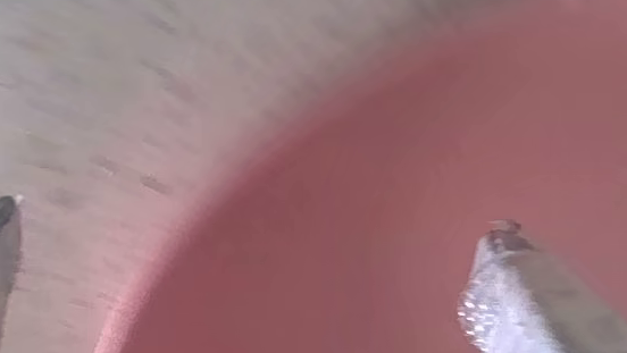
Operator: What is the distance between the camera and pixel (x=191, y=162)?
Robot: Pixel (x=191, y=162) sits about 157 mm away.
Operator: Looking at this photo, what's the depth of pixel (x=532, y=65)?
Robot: It's roughly 161 mm from the lens.
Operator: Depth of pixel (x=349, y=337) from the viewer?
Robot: Depth: 190 mm.
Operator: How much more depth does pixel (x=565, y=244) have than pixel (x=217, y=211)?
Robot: Pixel (x=565, y=244) is 40 mm farther back.
